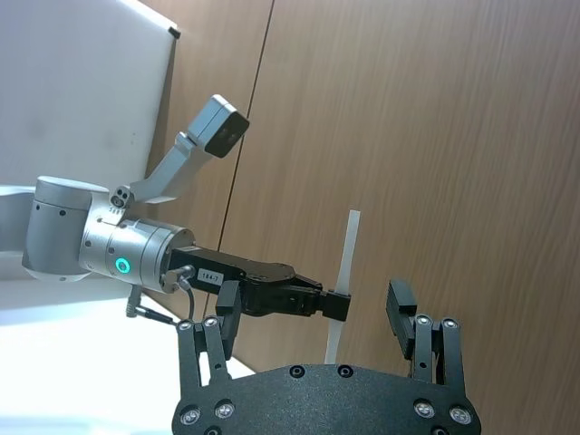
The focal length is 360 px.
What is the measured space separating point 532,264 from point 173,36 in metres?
0.946

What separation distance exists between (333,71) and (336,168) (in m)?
0.164

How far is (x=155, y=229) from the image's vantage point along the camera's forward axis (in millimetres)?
309

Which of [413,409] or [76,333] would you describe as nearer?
[413,409]

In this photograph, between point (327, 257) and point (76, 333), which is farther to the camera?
point (76, 333)

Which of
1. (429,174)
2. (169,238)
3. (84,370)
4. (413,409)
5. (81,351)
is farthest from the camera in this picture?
(81,351)

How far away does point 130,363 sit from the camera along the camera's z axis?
22.91 inches

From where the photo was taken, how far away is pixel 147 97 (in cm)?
91.9

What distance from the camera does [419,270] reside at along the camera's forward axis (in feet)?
1.520

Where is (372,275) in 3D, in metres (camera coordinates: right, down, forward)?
(0.114, 0.082, 0.504)

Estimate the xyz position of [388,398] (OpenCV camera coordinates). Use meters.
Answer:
(0.030, 0.056, 0.109)

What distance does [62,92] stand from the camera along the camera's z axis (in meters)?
0.774

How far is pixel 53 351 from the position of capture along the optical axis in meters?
0.575

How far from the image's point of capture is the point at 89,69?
2.629ft

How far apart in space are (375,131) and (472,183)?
15.7cm

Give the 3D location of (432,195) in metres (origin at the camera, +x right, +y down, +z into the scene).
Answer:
(0.183, -0.029, 0.461)

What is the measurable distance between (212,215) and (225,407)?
66.1 cm

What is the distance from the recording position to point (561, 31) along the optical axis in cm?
39.0

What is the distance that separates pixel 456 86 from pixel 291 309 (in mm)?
363

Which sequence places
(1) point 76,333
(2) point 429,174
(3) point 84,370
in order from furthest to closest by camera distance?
(1) point 76,333 > (3) point 84,370 > (2) point 429,174

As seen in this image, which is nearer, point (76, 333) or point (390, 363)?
point (390, 363)

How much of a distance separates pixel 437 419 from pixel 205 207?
2.340 ft

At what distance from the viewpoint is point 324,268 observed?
0.555 m
